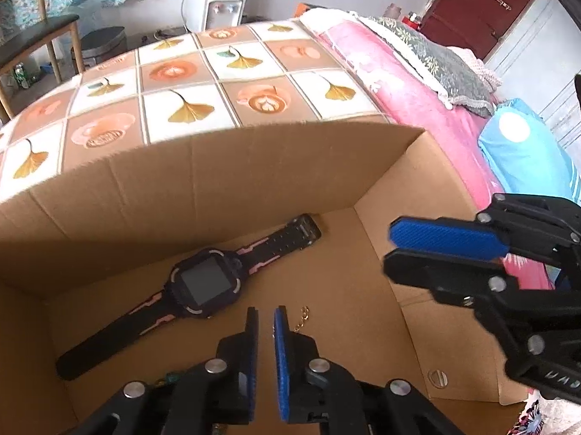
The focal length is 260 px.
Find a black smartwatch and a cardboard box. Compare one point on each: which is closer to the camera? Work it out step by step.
Black smartwatch: pixel (209, 281), depth ~ 16.8 cm
Cardboard box: pixel (58, 260), depth ~ 12.4 cm
Comparison: 12.4 < 16.8
Closer to the camera: cardboard box
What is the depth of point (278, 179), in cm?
14.8
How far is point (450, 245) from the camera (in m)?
0.075
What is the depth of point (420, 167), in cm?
15.1
